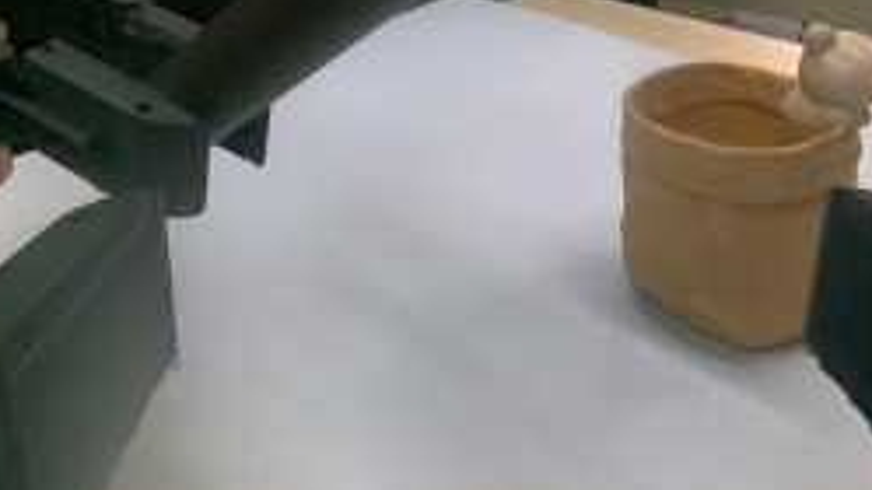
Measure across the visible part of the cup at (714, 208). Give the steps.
Real span ≈ 9.5 cm
Edges: (679, 314), (761, 72)
Apparent span = √((761 − 679)² + (314 − 72)²) = 256 px
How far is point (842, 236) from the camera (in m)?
0.089
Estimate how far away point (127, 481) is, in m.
0.253
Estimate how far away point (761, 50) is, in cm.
51.5
